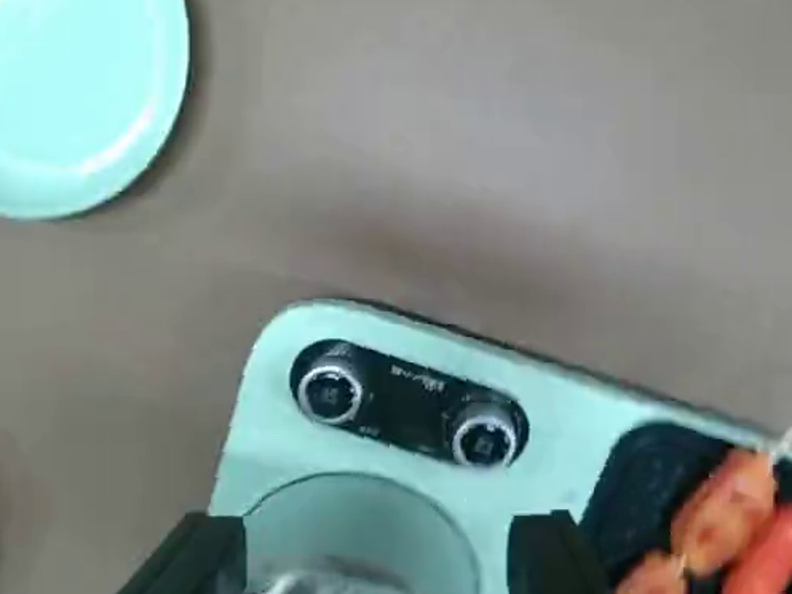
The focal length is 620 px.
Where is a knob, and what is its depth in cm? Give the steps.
Location: (484, 431)
Edge pixels: (451, 434), (516, 434)
Size in pixels = 516 - 451 = 65 px
Actual size ≈ 3.4 cm
Distance from the camera = focal length * actual size / size in pixels = 620 * 3.4 / 65 = 32.4 cm
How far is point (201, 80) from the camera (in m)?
0.355
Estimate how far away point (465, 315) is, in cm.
38.2
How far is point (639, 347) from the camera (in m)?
0.381
